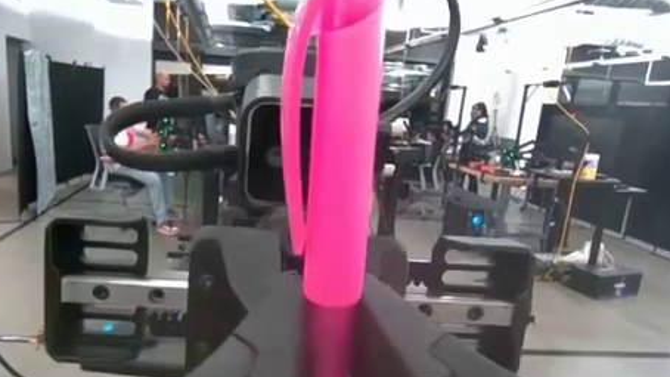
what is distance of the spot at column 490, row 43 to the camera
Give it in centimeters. About 604.0 centimeters from the camera.
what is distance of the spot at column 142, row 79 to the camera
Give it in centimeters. About 556.1 centimeters from the camera.
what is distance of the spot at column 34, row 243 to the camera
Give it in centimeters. About 414.7 centimeters from the camera.
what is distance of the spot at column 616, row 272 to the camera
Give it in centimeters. About 462.3 centimeters from the camera.
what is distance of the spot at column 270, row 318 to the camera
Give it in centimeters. About 7.8 centimeters from the camera.
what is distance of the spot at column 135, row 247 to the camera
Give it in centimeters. About 18.3 centimeters from the camera.
